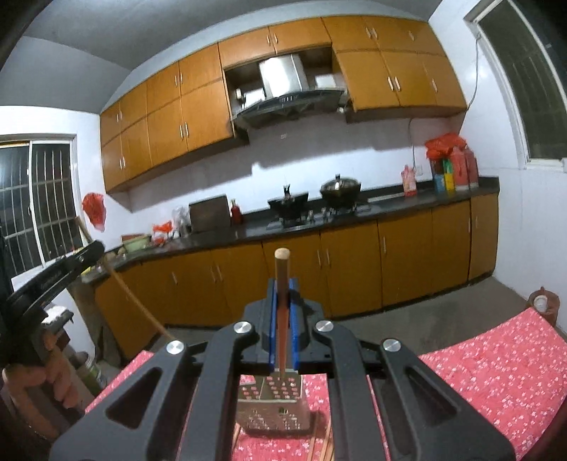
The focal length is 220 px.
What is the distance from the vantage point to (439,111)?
4.304ft

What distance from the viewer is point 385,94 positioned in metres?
1.25

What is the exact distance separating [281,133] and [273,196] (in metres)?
0.57

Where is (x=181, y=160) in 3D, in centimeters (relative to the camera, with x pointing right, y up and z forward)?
(-90.0, 63.2, 172.8)

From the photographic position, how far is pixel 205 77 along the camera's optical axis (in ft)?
4.52

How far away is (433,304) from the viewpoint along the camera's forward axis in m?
1.28

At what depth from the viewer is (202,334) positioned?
5.246ft

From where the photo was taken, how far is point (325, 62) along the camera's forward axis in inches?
59.01

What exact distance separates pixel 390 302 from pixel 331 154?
1287mm

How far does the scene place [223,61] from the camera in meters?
1.33

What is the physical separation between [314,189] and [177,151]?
120.7 centimetres

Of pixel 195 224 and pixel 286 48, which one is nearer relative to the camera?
pixel 286 48

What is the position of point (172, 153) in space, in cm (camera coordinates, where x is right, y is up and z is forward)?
(-91.2, 64.8, 156.1)

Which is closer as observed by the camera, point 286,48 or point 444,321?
point 444,321

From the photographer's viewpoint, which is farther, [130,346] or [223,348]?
[130,346]

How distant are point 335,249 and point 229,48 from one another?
1.81 metres

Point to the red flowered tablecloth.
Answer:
(496, 372)

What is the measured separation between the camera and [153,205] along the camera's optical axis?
2103 millimetres
